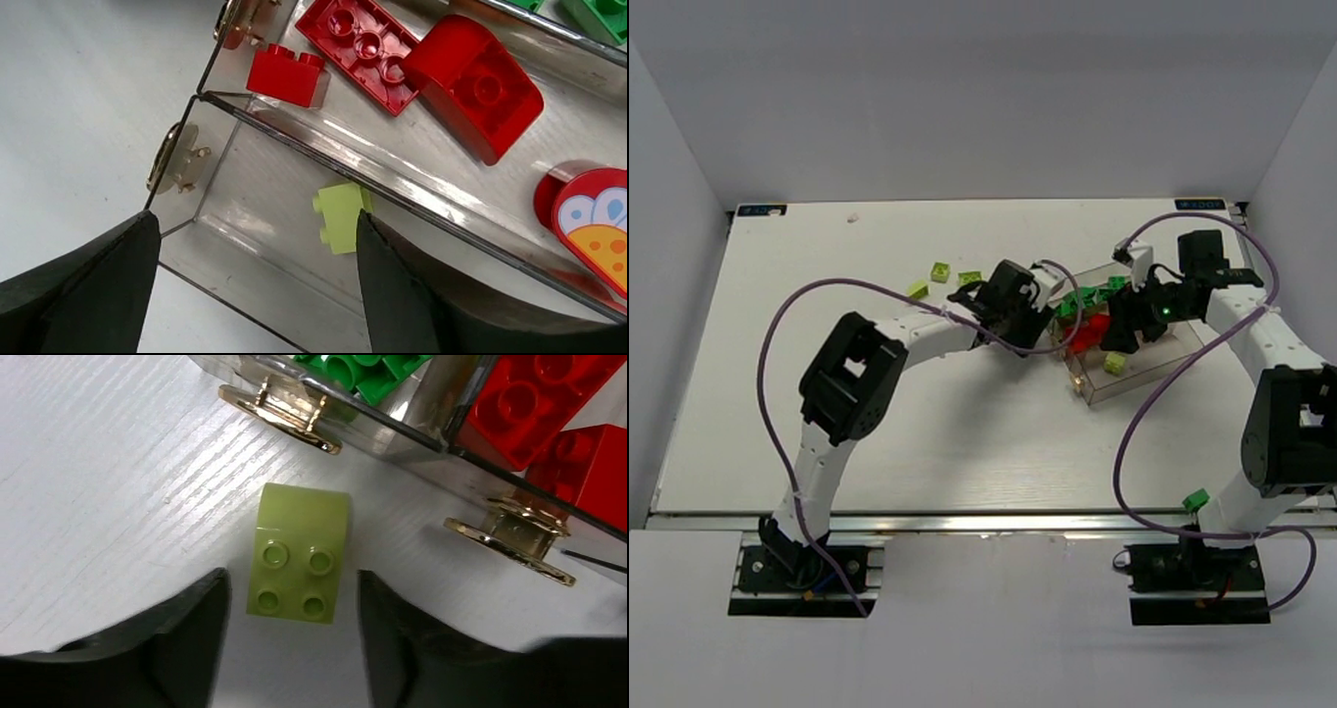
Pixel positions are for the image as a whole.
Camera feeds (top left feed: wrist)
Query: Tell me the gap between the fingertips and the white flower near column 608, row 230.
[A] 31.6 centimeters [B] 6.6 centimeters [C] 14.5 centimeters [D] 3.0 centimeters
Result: [C]
